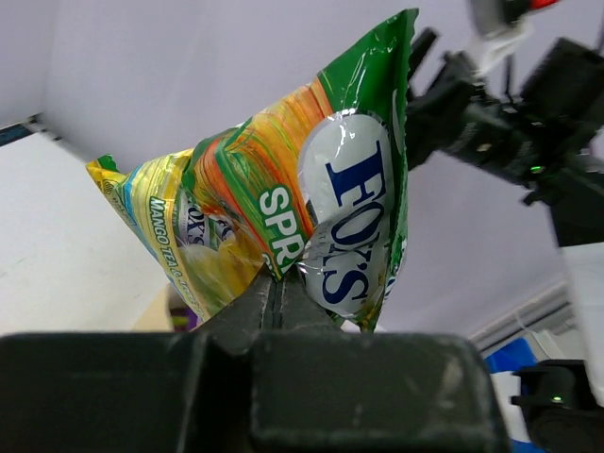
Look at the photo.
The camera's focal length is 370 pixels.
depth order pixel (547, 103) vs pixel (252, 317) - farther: pixel (547, 103)
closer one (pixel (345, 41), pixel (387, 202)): pixel (387, 202)
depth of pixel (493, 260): 0.70 m
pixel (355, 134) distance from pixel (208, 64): 0.60 m
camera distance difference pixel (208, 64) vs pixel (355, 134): 0.52 m
